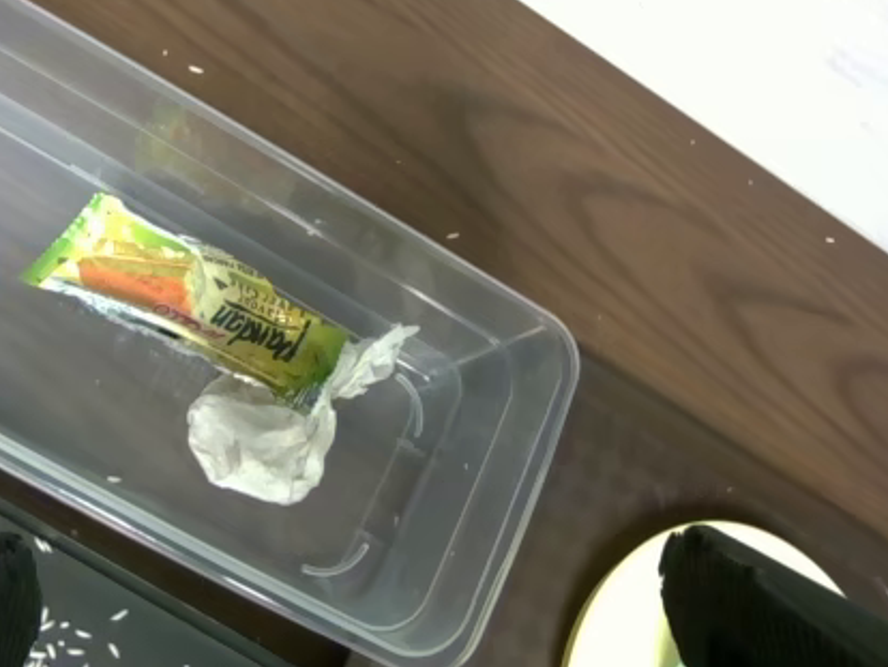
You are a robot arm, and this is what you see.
L/R of the white tissue w.r.t. gripper	left
the yellow-green snack wrapper sideways correction (inches; count right as positive)	-3.3
the yellow-green snack wrapper forward separation from the gripper tips along the gripper's pointing direction (inches)	8.2
